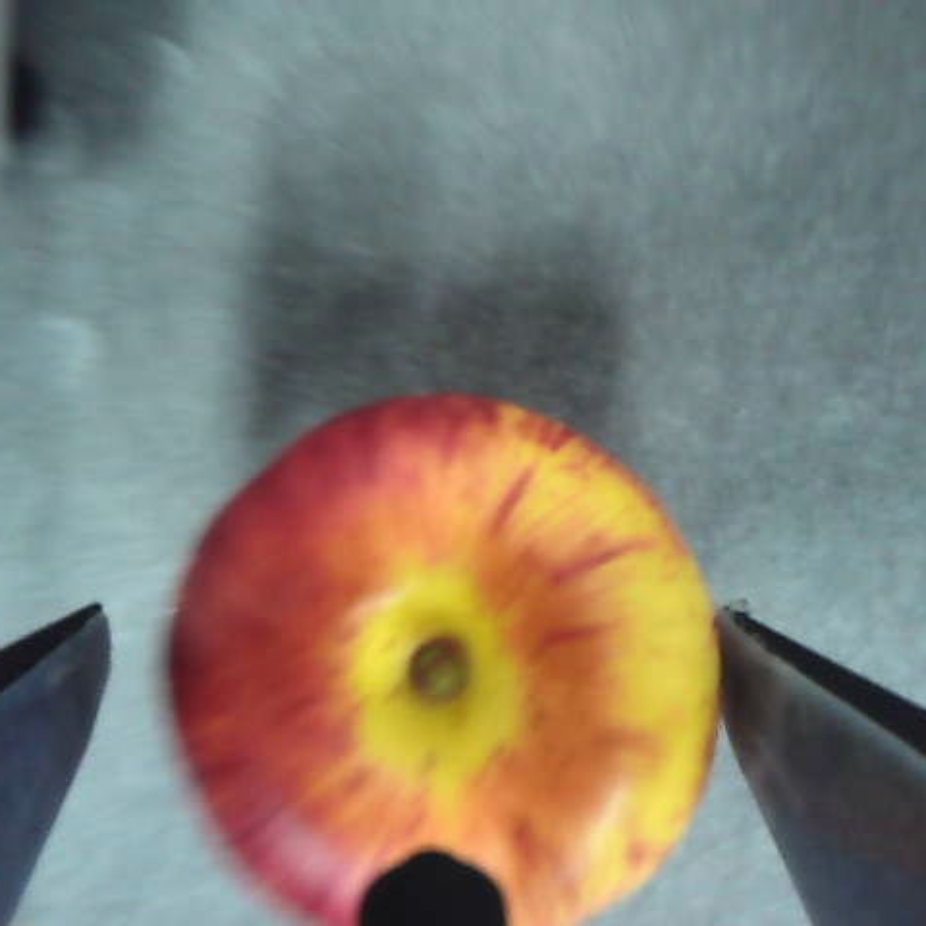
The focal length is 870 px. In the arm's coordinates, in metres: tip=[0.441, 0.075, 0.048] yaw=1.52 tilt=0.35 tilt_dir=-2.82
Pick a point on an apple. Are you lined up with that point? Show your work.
Apple: at (444, 676)
Spot straight below the gripper: (419, 628)
Offset right in the picture ≈ 0.006 m
Offset up in the picture ≈ 0.000 m
Picture right, in the arm's axes = (cos(yaw), sin(yaw)) = (cos(1.52), sin(1.52)) = (0.051, 0.999)
Picture up, in the arm's axes = (-sin(yaw), cos(yaw)) = (-0.999, 0.051)
Move = offset right × picture right + offset up × picture up = 0.006 × (0.051, 0.999) + 0.000 × (-0.999, 0.051) = (0.000, 0.006) m
Target = tip + move = (0.441, 0.075) + (0.000, 0.006) = (0.441, 0.081) m
Length of the move = √(0.000² + 0.006²) = 0.006 m
Lined up (within 0.02 m)? 0.006 < 0.02, so yes
